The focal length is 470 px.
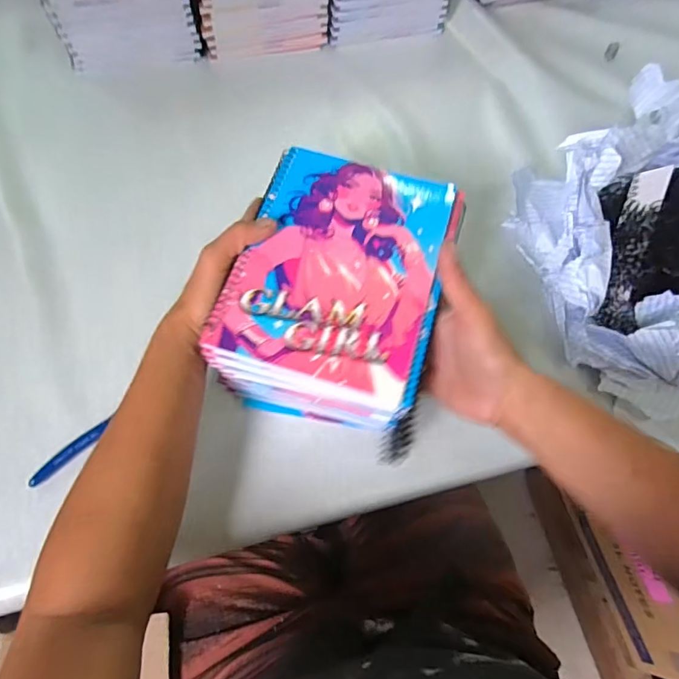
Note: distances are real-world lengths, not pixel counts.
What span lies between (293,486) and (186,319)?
0.550ft

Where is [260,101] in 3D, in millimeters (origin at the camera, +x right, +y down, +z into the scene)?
(-101, -296, 596)

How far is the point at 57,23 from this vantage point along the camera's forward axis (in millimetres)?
530

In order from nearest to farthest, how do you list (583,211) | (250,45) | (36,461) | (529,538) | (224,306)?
(224,306) → (36,461) → (583,211) → (250,45) → (529,538)

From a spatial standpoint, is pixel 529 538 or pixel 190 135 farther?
pixel 529 538

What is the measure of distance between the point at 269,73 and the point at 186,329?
0.423 m

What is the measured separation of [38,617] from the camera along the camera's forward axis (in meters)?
0.252

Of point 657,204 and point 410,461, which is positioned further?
point 657,204

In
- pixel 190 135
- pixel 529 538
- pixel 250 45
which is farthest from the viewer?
pixel 529 538

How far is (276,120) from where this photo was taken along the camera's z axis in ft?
1.920

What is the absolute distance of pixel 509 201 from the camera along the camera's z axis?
0.515 metres

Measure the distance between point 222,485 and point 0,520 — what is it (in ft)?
0.592

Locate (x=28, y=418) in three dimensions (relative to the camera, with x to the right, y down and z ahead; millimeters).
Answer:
(-283, 72, 409)

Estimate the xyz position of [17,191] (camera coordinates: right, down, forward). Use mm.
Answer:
(-354, -162, 504)

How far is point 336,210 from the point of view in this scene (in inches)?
15.18

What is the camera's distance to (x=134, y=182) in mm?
509

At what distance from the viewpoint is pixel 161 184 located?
20.40 inches

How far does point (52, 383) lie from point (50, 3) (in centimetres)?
42.0

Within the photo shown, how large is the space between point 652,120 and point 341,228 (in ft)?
1.098

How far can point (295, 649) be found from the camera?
0.420 metres

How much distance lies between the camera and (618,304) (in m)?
0.481

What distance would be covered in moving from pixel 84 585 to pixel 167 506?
0.070 metres

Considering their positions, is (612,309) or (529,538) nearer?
(612,309)
